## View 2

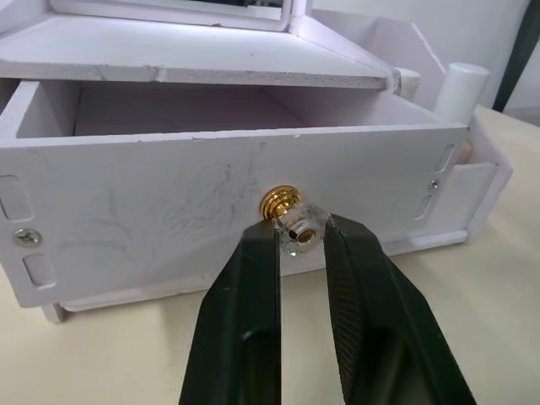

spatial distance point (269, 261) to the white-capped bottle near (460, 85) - 19.8 cm.
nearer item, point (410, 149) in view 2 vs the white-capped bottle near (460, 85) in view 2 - Point (410, 149) in view 2.
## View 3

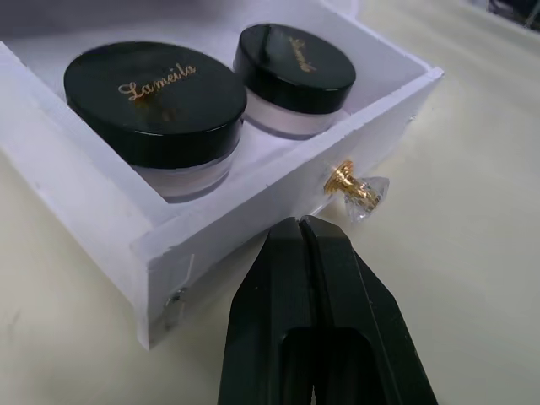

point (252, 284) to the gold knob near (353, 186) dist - 5.5 cm.
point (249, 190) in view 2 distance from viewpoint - 9.8 cm.
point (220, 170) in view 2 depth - 9.0 cm.
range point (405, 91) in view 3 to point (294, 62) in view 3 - 4.4 cm.
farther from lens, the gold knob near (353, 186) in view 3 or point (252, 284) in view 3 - The gold knob near (353, 186) in view 3.
